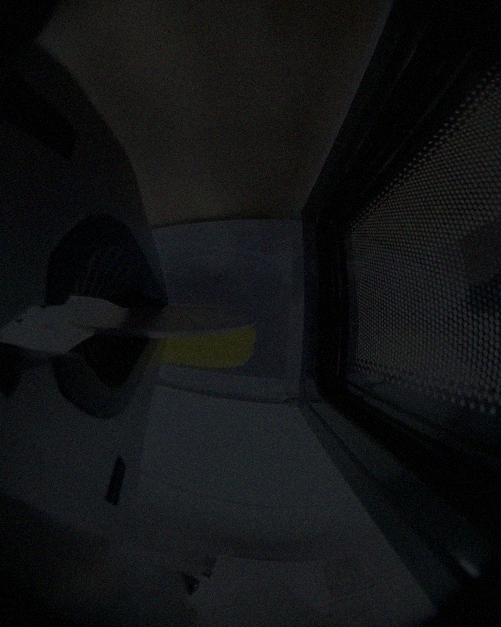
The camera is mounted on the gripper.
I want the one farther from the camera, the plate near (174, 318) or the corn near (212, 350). The corn
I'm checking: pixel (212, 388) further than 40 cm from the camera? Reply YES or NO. NO
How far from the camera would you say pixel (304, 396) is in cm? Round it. 13 cm
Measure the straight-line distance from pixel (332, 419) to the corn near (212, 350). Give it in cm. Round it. 10 cm
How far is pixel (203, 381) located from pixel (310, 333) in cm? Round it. 13 cm
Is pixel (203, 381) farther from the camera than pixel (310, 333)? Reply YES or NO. YES
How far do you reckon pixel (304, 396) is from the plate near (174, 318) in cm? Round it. 13 cm
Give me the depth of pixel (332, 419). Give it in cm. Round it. 8 cm
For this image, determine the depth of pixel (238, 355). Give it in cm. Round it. 13 cm
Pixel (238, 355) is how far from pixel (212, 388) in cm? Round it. 7 cm
